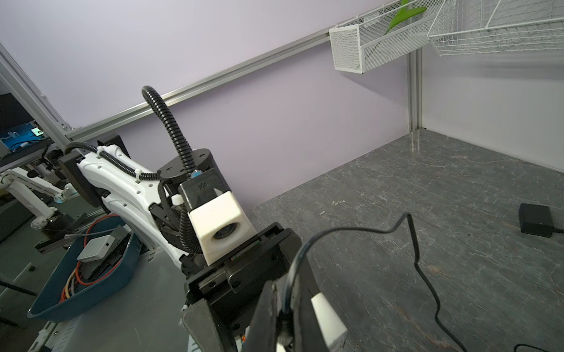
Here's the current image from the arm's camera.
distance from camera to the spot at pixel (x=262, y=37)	56.7 cm
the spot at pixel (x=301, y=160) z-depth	75.0 cm
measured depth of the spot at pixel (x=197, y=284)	19.0 cm
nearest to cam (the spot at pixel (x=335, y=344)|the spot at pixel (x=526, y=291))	the spot at pixel (x=335, y=344)
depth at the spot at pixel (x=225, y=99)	61.0 cm
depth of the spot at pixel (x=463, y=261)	37.9 cm
